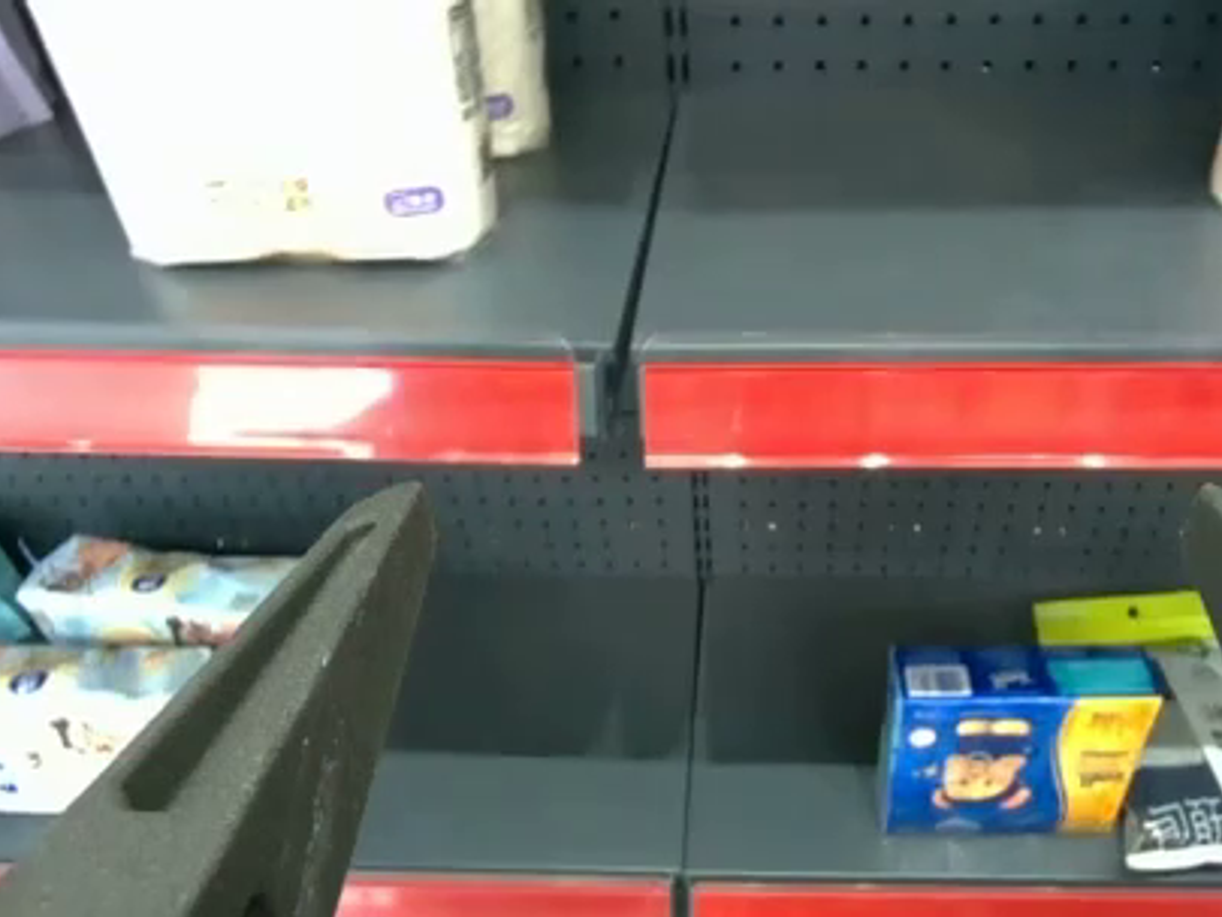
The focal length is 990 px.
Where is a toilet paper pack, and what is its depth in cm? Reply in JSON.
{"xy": [282, 125], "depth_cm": 40.8}
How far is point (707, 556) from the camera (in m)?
0.884
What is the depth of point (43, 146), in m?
0.566
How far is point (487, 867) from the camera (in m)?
0.688
